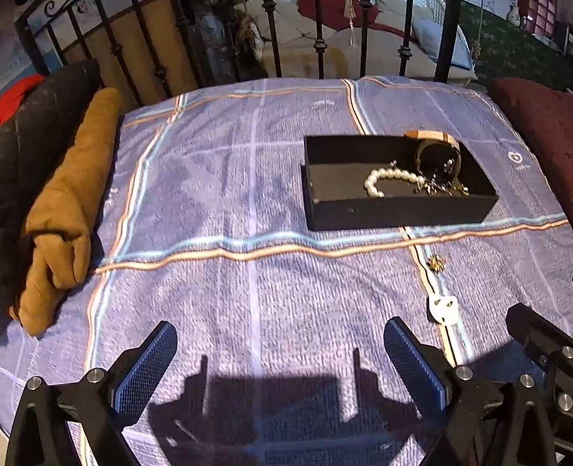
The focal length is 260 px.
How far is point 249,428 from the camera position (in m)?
0.134

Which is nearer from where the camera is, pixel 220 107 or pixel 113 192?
pixel 113 192

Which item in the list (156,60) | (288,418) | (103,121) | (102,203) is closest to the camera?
(288,418)

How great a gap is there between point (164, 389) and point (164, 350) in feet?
0.314

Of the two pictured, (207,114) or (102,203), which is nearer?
(102,203)

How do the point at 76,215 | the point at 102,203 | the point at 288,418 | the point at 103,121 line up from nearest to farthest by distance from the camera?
1. the point at 288,418
2. the point at 76,215
3. the point at 102,203
4. the point at 103,121

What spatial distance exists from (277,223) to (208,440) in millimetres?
188

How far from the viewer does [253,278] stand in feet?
0.675

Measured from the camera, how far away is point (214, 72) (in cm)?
151.6

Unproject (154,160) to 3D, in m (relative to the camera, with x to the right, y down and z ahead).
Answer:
(-0.182, -0.103, 0.316)

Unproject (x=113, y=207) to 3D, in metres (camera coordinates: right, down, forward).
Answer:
(-0.222, -0.035, 0.277)

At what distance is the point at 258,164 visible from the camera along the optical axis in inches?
11.45

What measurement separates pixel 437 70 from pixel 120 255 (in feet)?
2.713

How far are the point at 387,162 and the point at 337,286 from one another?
0.171 meters

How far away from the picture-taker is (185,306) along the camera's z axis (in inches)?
7.55

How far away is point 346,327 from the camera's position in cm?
17.7

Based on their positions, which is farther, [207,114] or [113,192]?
[207,114]

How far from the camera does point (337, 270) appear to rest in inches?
8.07

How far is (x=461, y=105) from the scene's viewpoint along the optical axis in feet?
1.166

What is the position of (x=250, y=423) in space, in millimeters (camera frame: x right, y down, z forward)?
(-24, 126, 136)

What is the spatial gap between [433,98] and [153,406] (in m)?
0.573

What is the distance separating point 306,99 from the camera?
1.209 ft

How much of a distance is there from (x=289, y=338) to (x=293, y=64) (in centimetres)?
110.7
